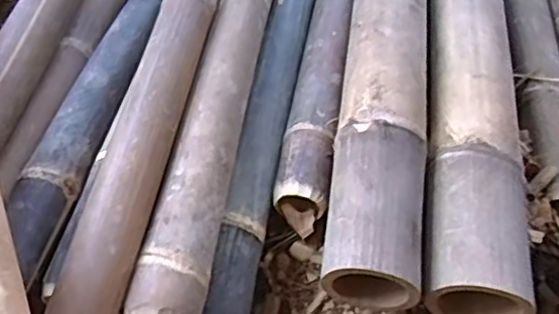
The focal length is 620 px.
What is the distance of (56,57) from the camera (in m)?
0.671

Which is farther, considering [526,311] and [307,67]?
[307,67]

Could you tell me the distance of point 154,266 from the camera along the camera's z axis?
1.636ft

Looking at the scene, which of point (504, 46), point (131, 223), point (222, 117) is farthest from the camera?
point (504, 46)

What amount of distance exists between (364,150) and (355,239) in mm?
86

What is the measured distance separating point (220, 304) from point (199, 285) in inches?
1.57

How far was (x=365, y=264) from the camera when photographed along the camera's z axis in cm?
50.7

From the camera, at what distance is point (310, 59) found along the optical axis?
0.695 m

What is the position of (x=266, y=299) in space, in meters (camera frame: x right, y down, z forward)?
(-0.014, 0.134, 0.604)

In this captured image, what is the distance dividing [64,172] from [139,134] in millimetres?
96

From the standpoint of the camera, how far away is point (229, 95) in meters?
0.603

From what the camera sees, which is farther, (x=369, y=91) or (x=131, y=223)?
(x=369, y=91)

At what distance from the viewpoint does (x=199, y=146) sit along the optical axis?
0.562 metres

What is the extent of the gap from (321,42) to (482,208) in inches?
10.43

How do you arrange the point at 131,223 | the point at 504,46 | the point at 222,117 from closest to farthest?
the point at 131,223 < the point at 222,117 < the point at 504,46

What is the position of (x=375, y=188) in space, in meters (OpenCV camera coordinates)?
(0.080, 0.026, 0.544)

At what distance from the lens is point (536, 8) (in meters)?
0.778

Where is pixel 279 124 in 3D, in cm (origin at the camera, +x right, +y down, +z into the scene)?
(-0.1, -3.5, 65.3)

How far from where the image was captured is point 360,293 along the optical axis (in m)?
0.557

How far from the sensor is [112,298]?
47.9cm

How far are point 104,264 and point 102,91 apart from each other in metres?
0.222

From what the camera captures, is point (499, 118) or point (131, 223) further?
point (499, 118)

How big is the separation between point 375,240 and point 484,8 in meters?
0.332
